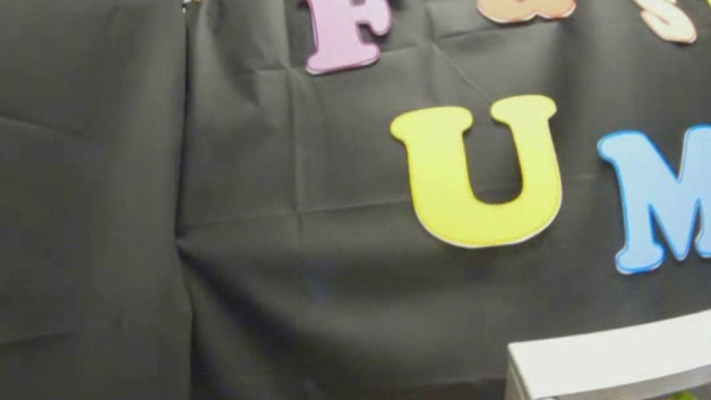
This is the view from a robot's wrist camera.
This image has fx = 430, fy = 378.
distance from camera to the spot at pixel [598, 283]: 72.4 centimeters
the spot at pixel [184, 126] observed depth: 98.3 centimeters
the spot at pixel [348, 306] behind the spot at pixel [67, 395] (depth): 31.0 centimeters
viewer distance to the spot at pixel [107, 42]: 77.1 centimeters
camera range to the spot at pixel [524, 341]: 72.8 centimeters
